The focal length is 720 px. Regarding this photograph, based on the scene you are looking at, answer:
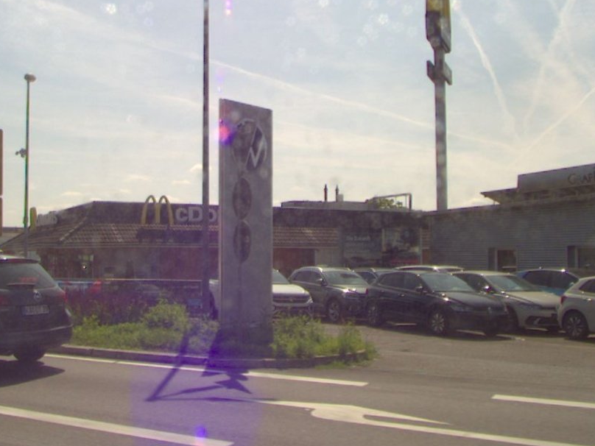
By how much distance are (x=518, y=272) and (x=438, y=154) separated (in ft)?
30.8

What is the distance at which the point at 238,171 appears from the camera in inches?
488

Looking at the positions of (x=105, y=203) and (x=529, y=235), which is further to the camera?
(x=105, y=203)

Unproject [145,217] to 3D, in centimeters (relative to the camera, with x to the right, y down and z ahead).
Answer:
(-642, -21, 2989)

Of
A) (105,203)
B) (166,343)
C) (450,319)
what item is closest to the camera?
(166,343)

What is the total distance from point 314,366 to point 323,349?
59 centimetres

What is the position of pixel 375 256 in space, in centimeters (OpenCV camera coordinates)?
(277, 120, 2721)

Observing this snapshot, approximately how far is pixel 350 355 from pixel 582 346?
293 inches

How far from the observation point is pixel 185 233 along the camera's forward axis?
1197 inches

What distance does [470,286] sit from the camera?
61.0 ft

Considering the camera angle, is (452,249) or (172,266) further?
(172,266)

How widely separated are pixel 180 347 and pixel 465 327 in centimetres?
850

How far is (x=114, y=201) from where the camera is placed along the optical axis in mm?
30162

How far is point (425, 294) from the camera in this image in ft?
58.5

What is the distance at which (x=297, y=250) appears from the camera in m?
35.0

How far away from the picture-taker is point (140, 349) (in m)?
10.2

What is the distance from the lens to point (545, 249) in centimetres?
2377

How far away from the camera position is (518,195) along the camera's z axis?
28.1 metres

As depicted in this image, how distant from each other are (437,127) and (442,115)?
56 cm

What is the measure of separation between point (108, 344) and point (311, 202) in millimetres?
32774

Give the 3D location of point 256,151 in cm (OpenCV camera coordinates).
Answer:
(-74, -121, 1274)

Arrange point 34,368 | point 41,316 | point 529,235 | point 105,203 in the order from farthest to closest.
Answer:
point 105,203
point 529,235
point 34,368
point 41,316
